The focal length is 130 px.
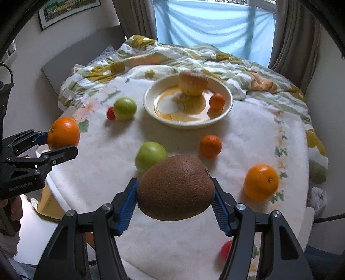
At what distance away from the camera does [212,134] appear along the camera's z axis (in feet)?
0.821

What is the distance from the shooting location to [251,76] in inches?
24.04

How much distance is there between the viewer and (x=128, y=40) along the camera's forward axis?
0.868m

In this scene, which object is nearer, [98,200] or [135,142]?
[98,200]

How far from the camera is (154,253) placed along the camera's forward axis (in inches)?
5.76

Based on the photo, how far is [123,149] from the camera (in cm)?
25.1

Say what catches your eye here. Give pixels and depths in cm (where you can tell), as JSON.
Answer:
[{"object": "bowl", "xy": [151, 108]}, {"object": "large orange", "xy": [64, 133], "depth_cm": 12.3}, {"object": "green apple", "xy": [150, 155], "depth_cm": 18.4}, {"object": "kiwi", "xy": [176, 187], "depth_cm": 8.5}, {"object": "mandarin", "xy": [210, 146], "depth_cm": 20.4}]

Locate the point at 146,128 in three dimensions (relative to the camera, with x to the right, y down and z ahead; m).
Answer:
(-0.056, -0.039, 0.273)

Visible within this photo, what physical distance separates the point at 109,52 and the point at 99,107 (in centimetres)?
122.3

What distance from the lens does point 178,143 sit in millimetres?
246

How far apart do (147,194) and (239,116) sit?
0.271 m

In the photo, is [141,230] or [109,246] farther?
[141,230]

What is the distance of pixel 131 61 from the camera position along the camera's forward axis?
0.814m

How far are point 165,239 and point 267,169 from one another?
7.05 inches

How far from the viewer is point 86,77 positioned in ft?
2.529

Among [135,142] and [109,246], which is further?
[135,142]

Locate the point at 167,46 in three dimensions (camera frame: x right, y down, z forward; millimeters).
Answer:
(-45, -800, 833)

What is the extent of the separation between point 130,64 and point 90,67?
1.209ft
